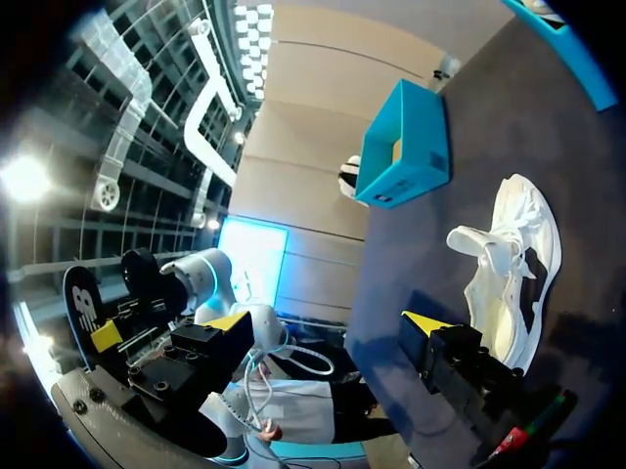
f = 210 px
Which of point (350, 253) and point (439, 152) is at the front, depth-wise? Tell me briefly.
Going with point (439, 152).
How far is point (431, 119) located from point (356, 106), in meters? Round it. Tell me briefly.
Around 2.0 m, point to point.
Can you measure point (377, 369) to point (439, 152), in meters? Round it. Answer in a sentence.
I get 0.7 m.
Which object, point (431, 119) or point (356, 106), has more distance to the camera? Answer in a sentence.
Point (356, 106) sits farther back.
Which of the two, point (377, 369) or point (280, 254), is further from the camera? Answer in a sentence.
I think point (280, 254).
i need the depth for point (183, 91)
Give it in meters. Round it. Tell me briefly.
Estimated at 3.0 m.
